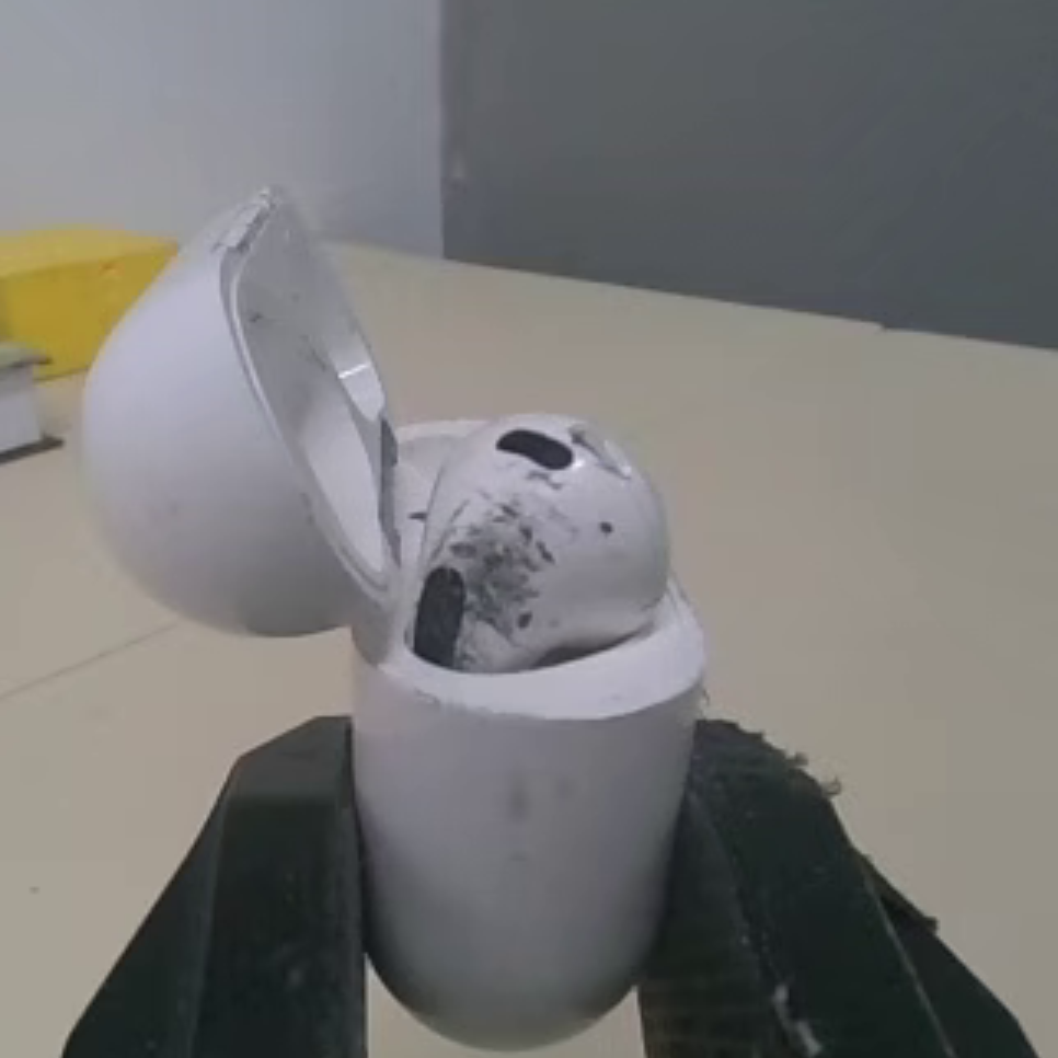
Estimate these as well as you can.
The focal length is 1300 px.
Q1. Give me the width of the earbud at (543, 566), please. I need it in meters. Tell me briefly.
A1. The earbud at (543, 566) is approximately 0.014 meters in width.

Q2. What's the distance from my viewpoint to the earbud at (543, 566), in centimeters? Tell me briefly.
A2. The range from the camera to the earbud at (543, 566) is 7.0 centimeters.

